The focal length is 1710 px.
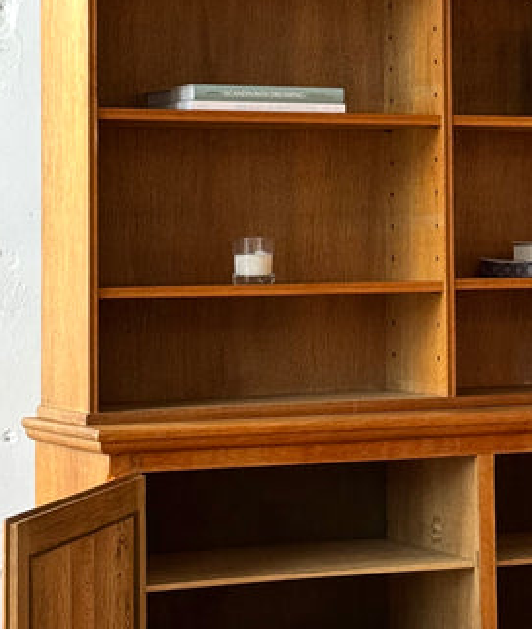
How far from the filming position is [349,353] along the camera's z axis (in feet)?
14.4

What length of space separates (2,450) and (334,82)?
133cm

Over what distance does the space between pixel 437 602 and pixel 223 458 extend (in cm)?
74

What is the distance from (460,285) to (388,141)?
1.63ft

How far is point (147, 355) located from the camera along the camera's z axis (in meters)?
4.21

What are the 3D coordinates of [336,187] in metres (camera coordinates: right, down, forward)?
(0.18, -0.32, 4.32)

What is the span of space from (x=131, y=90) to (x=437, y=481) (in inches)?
46.9

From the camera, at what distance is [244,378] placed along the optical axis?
429 centimetres

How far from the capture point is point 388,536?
14.1 ft

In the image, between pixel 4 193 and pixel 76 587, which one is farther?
pixel 4 193

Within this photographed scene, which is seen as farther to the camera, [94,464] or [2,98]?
[2,98]

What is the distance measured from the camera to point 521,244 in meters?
4.28

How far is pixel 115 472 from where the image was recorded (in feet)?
11.9

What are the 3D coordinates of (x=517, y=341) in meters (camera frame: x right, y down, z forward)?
(0.66, 0.07, 4.50)

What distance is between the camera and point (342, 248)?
4.33 metres

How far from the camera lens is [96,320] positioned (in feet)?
12.4

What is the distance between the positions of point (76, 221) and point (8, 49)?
0.97m

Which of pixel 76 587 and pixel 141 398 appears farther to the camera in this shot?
pixel 141 398

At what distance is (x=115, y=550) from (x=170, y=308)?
902 mm

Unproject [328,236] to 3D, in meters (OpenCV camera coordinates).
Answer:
(0.16, -0.20, 4.32)

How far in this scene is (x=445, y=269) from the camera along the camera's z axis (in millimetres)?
4061
